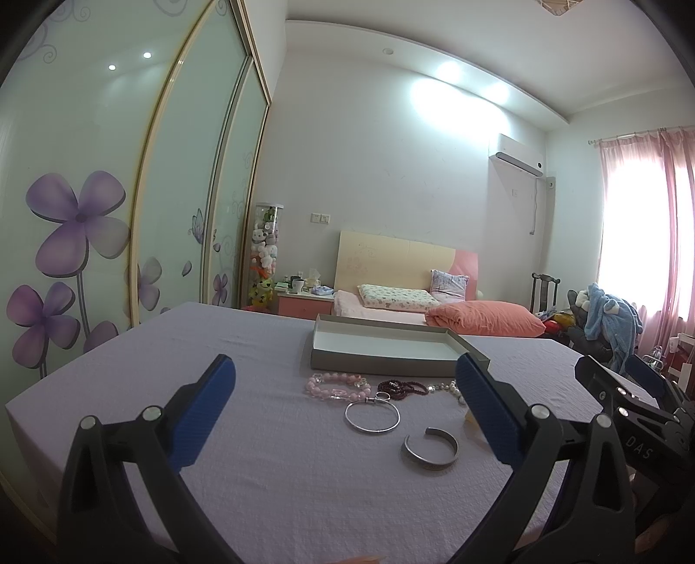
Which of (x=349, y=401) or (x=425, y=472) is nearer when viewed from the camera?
(x=425, y=472)

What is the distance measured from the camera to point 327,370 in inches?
16.49

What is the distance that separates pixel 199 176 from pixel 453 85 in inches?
116.74

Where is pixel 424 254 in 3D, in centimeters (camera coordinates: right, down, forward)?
(76.9, -28.0, 255.1)

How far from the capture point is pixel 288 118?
2.267 metres

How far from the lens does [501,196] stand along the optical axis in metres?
2.635

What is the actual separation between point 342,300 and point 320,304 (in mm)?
190

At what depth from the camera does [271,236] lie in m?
2.229

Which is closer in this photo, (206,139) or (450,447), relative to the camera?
(450,447)

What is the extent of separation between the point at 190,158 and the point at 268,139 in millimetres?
1403

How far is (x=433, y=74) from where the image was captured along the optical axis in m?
2.237

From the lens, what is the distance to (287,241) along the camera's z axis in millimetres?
2459

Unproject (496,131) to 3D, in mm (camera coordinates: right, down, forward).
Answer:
(1842, -1863, 2505)

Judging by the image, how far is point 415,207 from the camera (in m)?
2.546

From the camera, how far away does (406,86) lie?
2323 mm

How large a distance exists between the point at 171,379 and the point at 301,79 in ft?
9.822

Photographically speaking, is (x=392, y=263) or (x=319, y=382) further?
(x=392, y=263)

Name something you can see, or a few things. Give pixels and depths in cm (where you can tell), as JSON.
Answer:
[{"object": "thin silver bangle", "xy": [372, 415]}, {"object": "dark red bead strand", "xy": [401, 385]}, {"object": "pink bead bracelet", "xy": [337, 385]}, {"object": "open silver cuff", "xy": [431, 449], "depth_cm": 24.6}]
